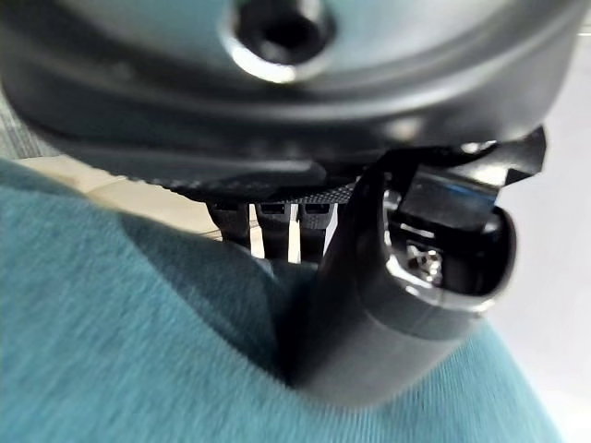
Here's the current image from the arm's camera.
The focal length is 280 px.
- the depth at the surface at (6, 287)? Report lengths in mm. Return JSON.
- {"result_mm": 74}
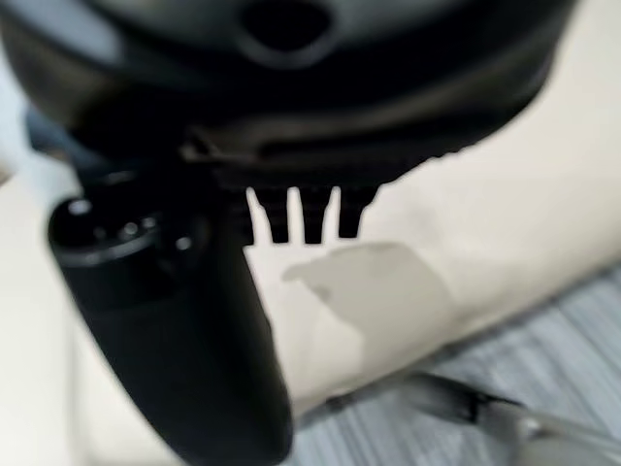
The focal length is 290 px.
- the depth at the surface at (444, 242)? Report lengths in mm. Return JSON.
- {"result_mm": 197}
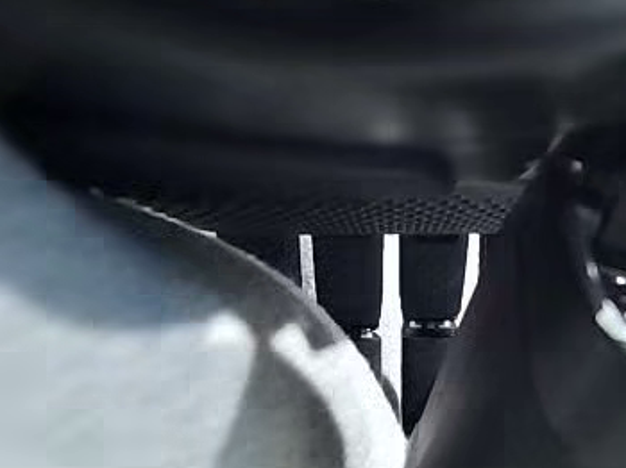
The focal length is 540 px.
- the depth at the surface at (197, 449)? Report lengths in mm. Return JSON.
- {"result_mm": 79}
